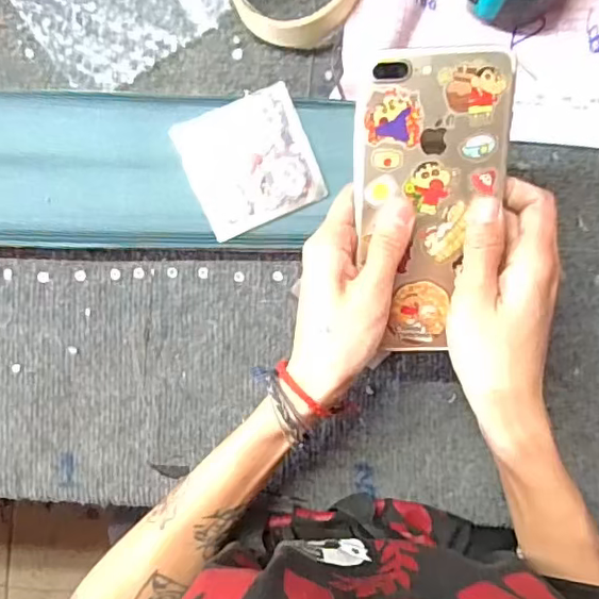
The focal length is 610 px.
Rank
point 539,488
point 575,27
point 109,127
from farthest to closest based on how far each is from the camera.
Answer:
point 575,27, point 109,127, point 539,488

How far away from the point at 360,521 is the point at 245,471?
0.09m

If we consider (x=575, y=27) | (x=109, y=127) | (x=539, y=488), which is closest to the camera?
(x=539, y=488)

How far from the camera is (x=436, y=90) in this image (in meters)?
0.32

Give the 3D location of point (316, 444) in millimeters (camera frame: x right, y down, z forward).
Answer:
(10, 98, 401)

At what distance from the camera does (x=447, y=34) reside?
16.95 inches

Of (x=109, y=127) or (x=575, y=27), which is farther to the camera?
(x=575, y=27)

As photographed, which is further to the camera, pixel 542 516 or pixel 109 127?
pixel 109 127

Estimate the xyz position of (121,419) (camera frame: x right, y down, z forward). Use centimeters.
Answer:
(-12.1, 8.2, 39.7)

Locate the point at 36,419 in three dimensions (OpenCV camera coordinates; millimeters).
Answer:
(-178, 82, 393)

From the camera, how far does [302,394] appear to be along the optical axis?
32.3 cm

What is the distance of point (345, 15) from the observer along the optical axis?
411 mm

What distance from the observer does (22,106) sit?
0.39 m

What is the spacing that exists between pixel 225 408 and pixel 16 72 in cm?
26.9

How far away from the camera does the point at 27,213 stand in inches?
15.38

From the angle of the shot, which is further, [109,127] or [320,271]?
[109,127]

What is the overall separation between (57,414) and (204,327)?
0.379 feet

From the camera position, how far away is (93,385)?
39.9 cm

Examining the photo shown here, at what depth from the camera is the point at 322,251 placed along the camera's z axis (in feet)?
1.06

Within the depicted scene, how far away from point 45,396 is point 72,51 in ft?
0.76

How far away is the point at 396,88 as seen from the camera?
0.32 metres

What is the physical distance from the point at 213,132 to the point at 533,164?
213mm

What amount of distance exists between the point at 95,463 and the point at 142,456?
32 millimetres
